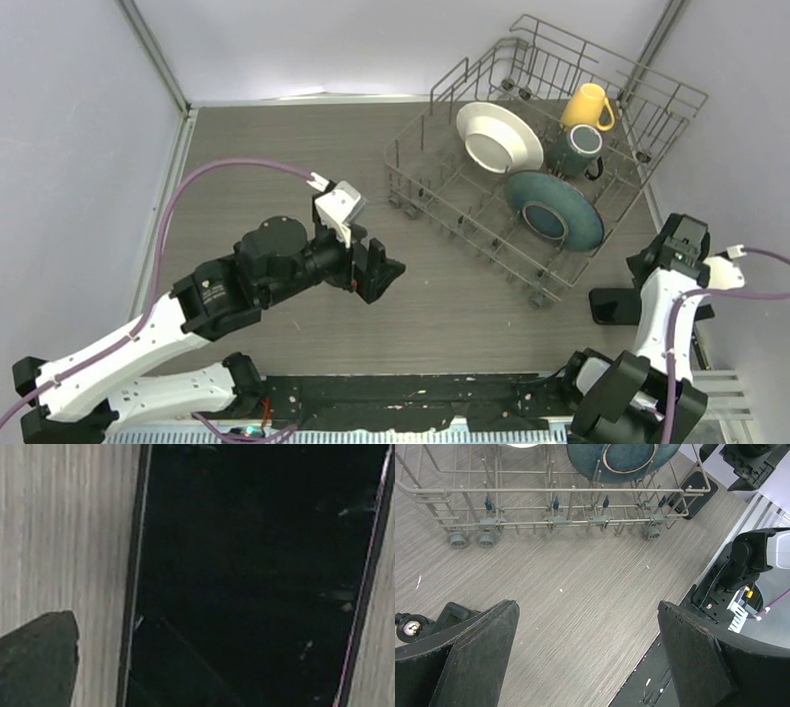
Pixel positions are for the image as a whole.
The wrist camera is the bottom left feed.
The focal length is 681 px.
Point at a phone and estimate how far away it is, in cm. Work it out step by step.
Pixel: (262, 543)
Edges: (131, 529), (376, 568)
Size in the image = sqrt((376 - 131)^2 + (568 - 529)^2) = 248 px
Real size: about 7.8 cm
Depth = focal length * real size / size in the image = 681 * 7.8 / 248 = 21.4 cm
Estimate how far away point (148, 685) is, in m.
0.228
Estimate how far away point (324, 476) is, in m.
0.204
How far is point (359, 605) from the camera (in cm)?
21.4
